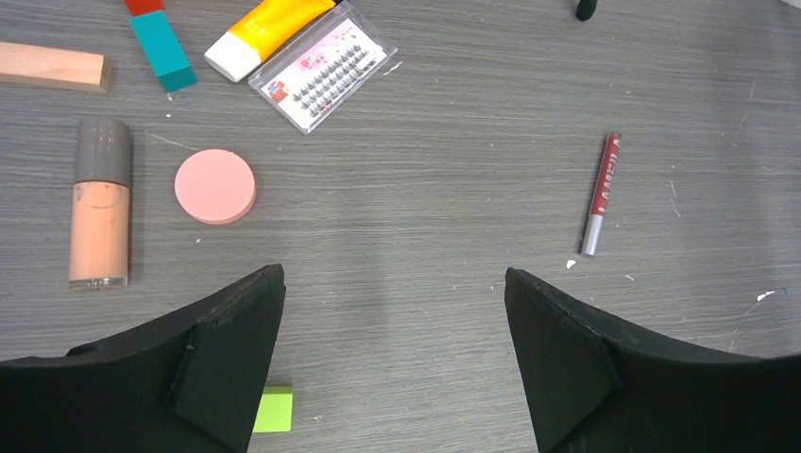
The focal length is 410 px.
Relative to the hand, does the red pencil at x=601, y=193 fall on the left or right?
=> right
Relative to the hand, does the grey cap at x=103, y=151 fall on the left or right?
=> left
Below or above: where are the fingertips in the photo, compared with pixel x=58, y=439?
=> above
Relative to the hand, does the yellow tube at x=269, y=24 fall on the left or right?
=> left
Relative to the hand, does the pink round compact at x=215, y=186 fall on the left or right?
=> left
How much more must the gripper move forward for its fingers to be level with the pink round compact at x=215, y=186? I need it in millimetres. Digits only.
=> 132
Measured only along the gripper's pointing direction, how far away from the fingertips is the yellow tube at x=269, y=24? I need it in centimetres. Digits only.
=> 25.5
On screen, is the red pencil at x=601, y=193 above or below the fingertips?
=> above
